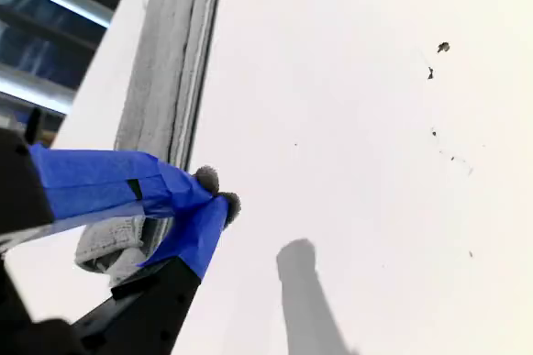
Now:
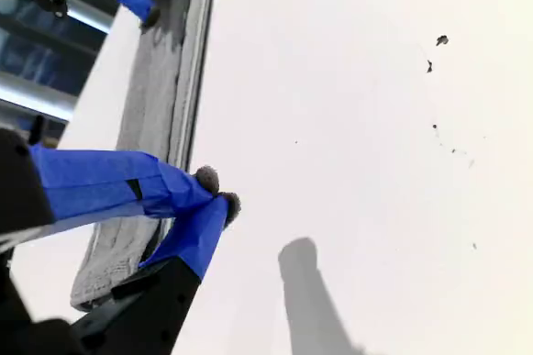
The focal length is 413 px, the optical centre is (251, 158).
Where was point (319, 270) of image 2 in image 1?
[317, 271]
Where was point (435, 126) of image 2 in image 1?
[434, 133]
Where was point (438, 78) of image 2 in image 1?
[438, 84]
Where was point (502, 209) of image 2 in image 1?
[499, 217]
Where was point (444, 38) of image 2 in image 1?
[445, 45]
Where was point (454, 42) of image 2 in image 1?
[455, 49]
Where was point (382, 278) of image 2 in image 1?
[379, 282]
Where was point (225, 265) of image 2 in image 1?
[222, 265]
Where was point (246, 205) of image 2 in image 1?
[245, 205]
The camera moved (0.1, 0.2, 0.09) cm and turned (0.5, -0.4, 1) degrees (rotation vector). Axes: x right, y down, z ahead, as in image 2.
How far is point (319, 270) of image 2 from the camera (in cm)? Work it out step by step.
Same point in image 1: (317, 271)
Lens distortion: small
With the camera's turn undone = (317, 271) rotated by (-0.5, 0.4, -1) degrees = (322, 274)
Parallax in y = 274 - 270 = 4 px, too small to triangulate
Depth by eye ≈ 14.6 cm
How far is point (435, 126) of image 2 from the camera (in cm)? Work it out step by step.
Same point in image 1: (434, 133)
Lens distortion: small
With the camera's turn undone = (434, 133) rotated by (-0.5, 0.4, -1) degrees = (437, 133)
Parallax in y = 133 - 126 = 7 px, too small to triangulate
Depth by eye ≈ 12.7 cm
